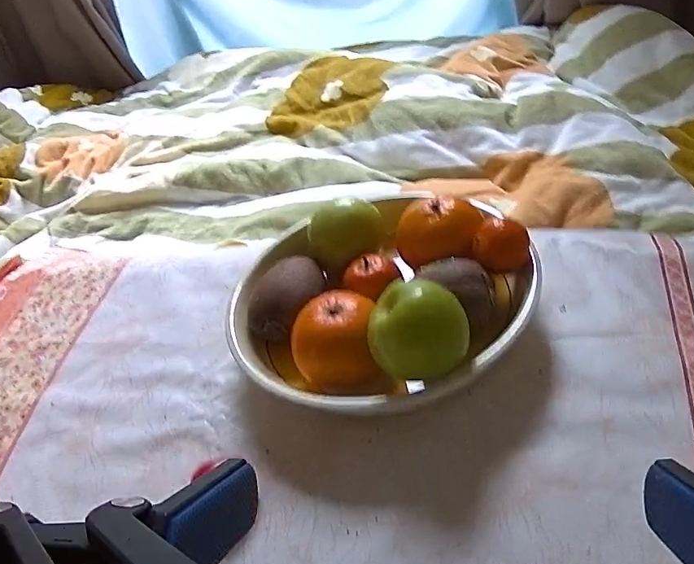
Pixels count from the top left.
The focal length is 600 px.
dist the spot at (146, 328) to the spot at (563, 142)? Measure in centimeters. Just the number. 63.3
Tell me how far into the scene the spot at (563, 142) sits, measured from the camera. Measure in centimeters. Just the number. 81.7
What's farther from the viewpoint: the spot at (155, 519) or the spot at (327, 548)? spot at (327, 548)
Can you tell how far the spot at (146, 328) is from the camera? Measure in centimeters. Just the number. 45.5
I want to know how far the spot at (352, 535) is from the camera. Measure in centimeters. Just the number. 28.4
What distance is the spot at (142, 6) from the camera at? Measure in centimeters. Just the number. 164.1
